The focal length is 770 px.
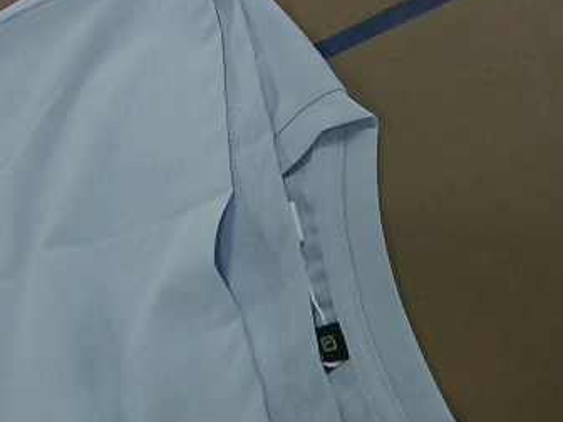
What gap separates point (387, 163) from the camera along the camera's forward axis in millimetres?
308

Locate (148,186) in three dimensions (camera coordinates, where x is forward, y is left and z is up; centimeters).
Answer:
(35.4, 6.1, 1.1)

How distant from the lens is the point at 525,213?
27.8 centimetres

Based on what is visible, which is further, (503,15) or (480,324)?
(503,15)

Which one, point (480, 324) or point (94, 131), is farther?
point (94, 131)

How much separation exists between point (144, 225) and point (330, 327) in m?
0.103

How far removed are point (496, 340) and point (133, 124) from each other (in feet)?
0.640

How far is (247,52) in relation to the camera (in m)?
0.350

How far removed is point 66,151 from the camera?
0.386 m

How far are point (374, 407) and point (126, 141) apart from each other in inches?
6.78

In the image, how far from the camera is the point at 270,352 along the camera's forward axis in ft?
0.992

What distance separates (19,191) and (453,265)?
22.6cm

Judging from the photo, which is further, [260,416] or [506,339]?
[260,416]

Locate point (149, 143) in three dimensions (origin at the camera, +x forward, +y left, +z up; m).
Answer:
(0.359, 0.061, 0.031)

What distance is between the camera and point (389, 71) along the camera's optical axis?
0.320 metres

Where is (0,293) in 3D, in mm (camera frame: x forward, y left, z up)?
(375, 135, -40)

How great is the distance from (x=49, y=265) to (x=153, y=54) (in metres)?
0.113

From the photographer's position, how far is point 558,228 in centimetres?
27.1

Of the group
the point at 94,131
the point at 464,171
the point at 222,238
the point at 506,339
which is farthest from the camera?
the point at 94,131

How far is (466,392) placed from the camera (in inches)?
10.57

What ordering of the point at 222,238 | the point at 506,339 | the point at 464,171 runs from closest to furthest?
1. the point at 506,339
2. the point at 464,171
3. the point at 222,238

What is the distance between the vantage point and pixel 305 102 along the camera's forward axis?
32.8 centimetres

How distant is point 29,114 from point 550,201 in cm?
26.8
